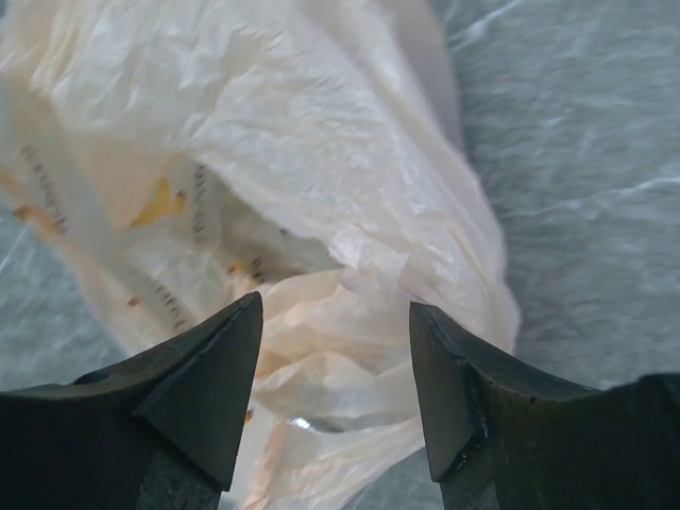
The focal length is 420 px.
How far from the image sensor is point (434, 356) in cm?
10.4

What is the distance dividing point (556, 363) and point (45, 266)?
1.500 ft

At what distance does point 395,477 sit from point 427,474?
22 mm

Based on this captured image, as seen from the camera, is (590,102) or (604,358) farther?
(590,102)

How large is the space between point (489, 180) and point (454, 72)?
9.8 centimetres

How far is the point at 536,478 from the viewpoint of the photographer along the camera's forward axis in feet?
0.181

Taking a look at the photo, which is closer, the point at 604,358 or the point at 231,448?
the point at 231,448

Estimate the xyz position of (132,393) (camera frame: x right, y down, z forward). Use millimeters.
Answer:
(-34, 22, 66)

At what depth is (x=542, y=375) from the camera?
0.078 m

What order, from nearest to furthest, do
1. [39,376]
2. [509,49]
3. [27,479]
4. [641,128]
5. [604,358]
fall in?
[27,479] → [604,358] → [641,128] → [509,49] → [39,376]

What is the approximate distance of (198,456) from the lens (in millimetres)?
89

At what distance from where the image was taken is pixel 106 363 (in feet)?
1.191

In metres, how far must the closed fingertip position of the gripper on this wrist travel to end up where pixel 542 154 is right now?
0.237

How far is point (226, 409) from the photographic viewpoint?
109mm

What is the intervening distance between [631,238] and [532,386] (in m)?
0.268

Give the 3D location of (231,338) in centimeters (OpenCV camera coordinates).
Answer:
(-3.1, 2.3, 11.1)

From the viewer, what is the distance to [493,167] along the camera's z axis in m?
0.316

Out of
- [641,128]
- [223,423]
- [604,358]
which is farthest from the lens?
[641,128]

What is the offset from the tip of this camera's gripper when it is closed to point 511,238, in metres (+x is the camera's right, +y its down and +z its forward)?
(0.124, -0.029, 0.152)

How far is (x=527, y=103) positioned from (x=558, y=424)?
1.065 feet

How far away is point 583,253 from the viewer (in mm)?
288

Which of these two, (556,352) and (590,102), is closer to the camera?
(556,352)

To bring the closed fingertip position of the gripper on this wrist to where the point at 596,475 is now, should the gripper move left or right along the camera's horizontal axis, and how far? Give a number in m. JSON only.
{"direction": "right", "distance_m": 0.030}

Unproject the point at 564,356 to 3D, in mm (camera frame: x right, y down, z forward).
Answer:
(145, 69, 278)

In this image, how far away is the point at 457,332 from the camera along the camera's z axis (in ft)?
0.351

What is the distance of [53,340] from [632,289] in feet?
1.568

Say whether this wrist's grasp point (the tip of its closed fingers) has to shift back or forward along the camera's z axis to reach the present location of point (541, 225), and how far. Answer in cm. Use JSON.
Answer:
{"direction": "forward", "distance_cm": 14.9}
